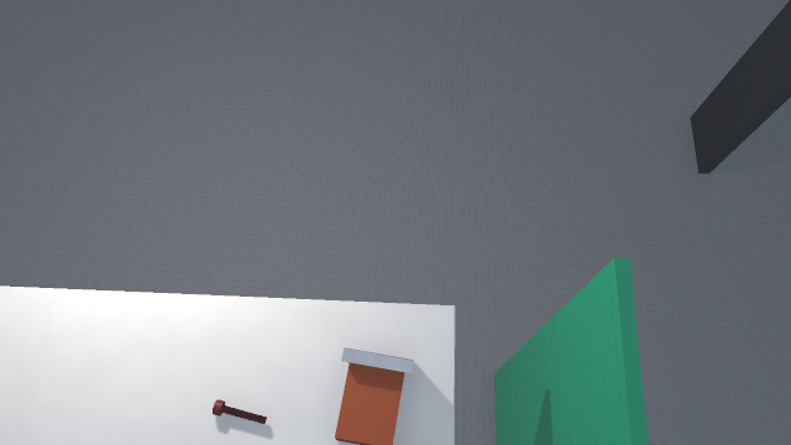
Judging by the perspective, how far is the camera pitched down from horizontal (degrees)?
68
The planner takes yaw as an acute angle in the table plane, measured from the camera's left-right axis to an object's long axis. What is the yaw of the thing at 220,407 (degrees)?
14
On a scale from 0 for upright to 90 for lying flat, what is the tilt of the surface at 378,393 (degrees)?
90
